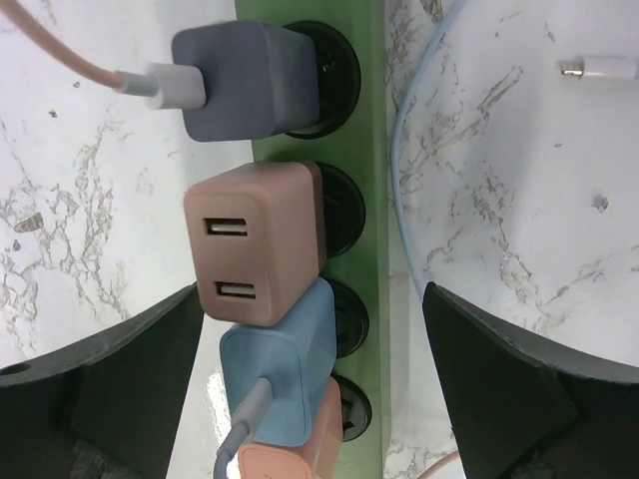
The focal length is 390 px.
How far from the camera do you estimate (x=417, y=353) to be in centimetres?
18.5

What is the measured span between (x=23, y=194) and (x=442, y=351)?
0.776 ft

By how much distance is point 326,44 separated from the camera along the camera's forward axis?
0.122 meters

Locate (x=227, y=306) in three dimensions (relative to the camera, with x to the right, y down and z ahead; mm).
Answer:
(-25, 19, 109)

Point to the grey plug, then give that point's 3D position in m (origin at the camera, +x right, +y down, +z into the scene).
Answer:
(251, 80), at (-0.016, -0.039, 0.095)

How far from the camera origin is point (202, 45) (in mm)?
95

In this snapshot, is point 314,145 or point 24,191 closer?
point 314,145

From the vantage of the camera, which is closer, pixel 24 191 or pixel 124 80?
pixel 124 80

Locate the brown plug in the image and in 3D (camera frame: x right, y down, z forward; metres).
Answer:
(262,241), at (-0.014, 0.000, 0.100)

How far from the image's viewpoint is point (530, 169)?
0.146m

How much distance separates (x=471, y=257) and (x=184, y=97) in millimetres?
126

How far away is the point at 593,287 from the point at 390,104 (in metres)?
0.109

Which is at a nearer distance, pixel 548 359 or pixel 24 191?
pixel 548 359

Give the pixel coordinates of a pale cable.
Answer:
[397,151]

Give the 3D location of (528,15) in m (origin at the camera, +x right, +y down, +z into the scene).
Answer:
(0.071, -0.076, 0.131)

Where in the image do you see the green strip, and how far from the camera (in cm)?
(374, 139), 13.2 cm

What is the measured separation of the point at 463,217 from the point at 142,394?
12.9 centimetres

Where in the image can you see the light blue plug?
[285,384]

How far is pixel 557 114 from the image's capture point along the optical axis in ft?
0.452

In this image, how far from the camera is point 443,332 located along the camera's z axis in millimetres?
127

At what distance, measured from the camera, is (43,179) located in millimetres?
212

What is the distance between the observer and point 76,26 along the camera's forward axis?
0.177 meters
